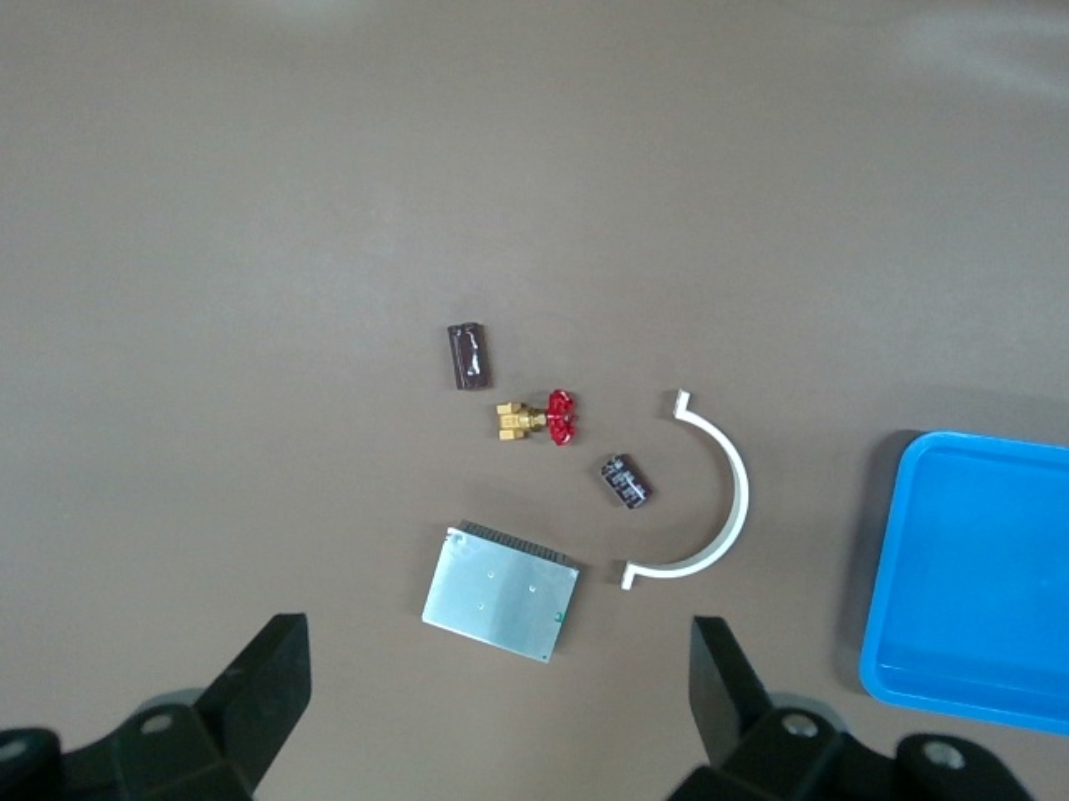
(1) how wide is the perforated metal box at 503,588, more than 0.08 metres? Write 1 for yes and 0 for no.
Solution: 1
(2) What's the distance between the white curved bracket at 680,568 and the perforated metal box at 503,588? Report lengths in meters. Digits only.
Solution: 0.170
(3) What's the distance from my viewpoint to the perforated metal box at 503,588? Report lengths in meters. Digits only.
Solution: 0.614
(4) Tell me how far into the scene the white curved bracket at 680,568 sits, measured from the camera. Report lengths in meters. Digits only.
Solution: 0.617
